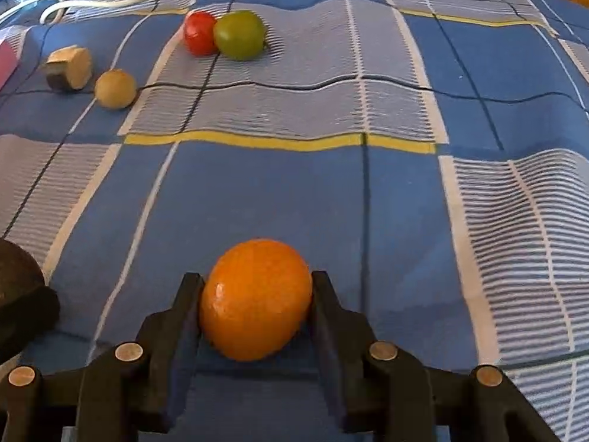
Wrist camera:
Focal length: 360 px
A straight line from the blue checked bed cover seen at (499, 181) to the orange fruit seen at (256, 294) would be 12.7 cm long.
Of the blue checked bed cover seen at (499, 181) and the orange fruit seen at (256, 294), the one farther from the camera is the blue checked bed cover.
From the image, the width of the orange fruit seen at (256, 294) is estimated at 3.1 cm.
